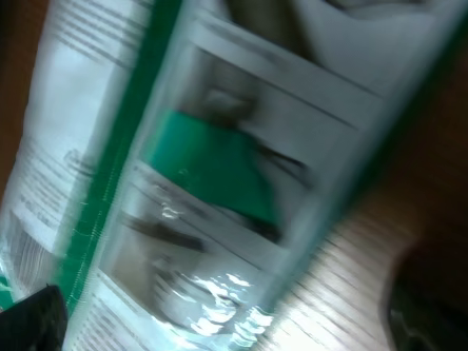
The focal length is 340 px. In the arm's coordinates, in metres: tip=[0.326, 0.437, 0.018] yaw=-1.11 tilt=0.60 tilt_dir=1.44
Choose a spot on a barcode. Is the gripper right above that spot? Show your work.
Barcode: at (32, 259)
Spot straight below the gripper: (242, 295)
Offset right in the image ≈ -0.106 m
Offset up in the image ≈ -0.005 m, ignoring height (the point only appears above the landing spot because of the viewpoint)
Image right, in the arm's axes = (cos(yaw), sin(yaw)) = (cos(-1.11), sin(-1.11)) = (0.445, -0.896)
Image up, in the arm's axes = (-sin(yaw), cos(yaw)) = (0.896, 0.445)
Move = offset right × image right + offset up × image up = -0.106 × (0.445, -0.896) + (-0.005) × (0.896, 0.445) = (-0.052, 0.093) m
New position = tip + move = (0.326, 0.437) + (-0.052, 0.093) = (0.274, 0.530) m
Distance to move = √((-0.052)² + 0.093²) = 0.107 m
Lined up (within 0.02 m)? 0.107 ≥ 0.02, so no
